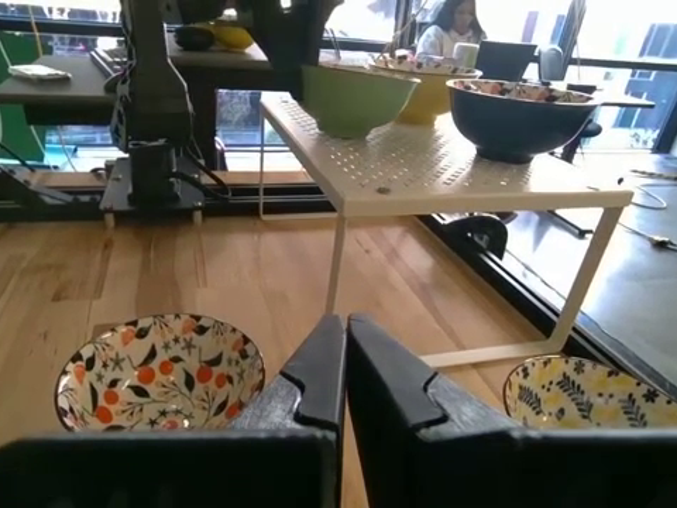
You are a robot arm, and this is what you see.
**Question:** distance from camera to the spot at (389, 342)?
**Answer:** 3.5 inches.

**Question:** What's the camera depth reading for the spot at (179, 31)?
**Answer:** 39.5 inches.

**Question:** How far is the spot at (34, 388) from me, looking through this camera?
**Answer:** 12.3 inches.

